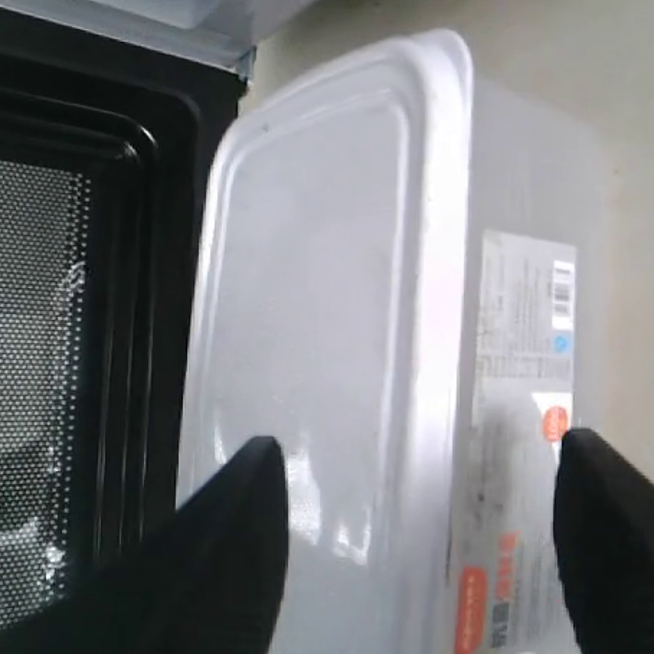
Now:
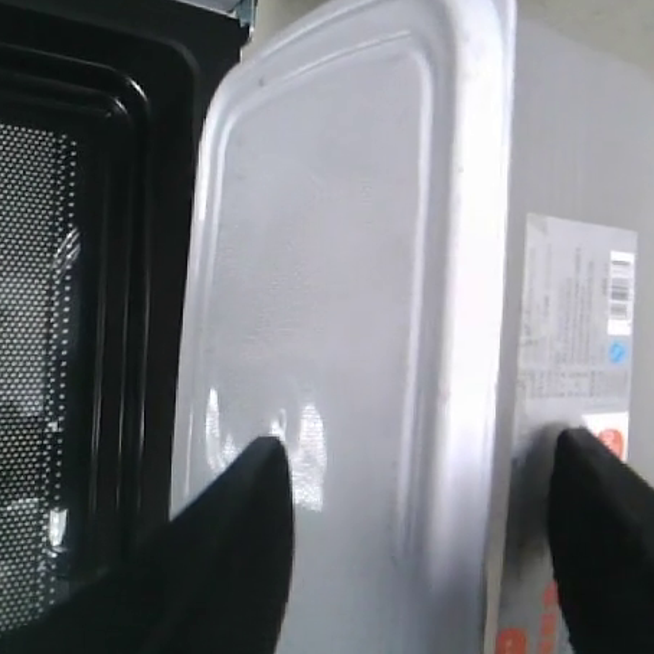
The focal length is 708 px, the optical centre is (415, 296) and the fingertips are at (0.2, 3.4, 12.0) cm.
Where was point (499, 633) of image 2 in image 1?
[462, 570]
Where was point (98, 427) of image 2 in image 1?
[103, 464]
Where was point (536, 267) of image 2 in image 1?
[491, 273]
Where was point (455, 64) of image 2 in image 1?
[426, 115]
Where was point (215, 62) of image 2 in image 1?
[216, 112]
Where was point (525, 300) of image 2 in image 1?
[482, 300]
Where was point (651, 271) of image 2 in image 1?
[590, 278]
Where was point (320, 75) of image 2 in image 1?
[316, 122]
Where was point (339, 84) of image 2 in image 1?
[330, 129]
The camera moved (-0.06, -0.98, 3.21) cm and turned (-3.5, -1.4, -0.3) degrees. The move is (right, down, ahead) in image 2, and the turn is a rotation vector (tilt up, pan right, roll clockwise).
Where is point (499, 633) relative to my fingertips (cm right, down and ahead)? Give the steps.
Same point in image 1: (462, 570)
Lens distortion: small
Without the rotation = (462, 570) rotated by (3.5, 1.4, 0.3) degrees = (477, 522)
Parallax in y = 522 - 633 = -111 px
Pixels from centre = 522 - 296 = 226 px
Depth = (focal length · move down - pixels from centre · move ahead) / parallax = (708 · (-0.98) - 226 · 3.21) / (-111) = (-693.84 - 725.46) / (-111) = -1419.3 / (-111) = 12.8 cm
Right of the camera = (x - centre x) · depth / focal length = (499 - 415) · 12.8 / 708 = 1.5 cm
Down from the camera = (y - centre y) · depth / focal length = (633 - 296) · 12.8 / 708 = 6.1 cm
From the fingertips = (right, down, depth) - fingertips = (1.5, 6.1, 12.8) - (0.2, 3.4, 12.0) = (1.3, 2.7, 0.8) cm
Is that point where the fingertips would close? no
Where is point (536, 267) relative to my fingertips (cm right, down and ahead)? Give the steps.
Same point in image 1: (491, 273)
Lens distortion: small
Without the rotation = (491, 273) rotated by (3.5, 1.4, 0.3) degrees = (509, 230)
Parallax in y = 230 - 267 = -37 px
Pixels from centre = 230 - 296 = -66 px
Depth = (focal length · move down - pixels from centre · move ahead) / parallax = (708 · (-0.98) - (-66) · 3.21) / (-37) = (-693.84 - (-211.86)) / (-37) = -481.98 / (-37) = 13.0 cm
Right of the camera = (x - centre x) · depth / focal length = (536 - 415) · 13.0 / 708 = 2.2 cm
Down from the camera = (y - centre y) · depth / focal length = (267 - 296) · 13.0 / 708 = -0.5 cm
From the fingertips = (right, down, depth) - fingertips = (2.2, -0.5, 13.0) - (0.2, 3.4, 12.0) = (2.0, -3.9, 1.0) cm
Is that point where the fingertips would close? no
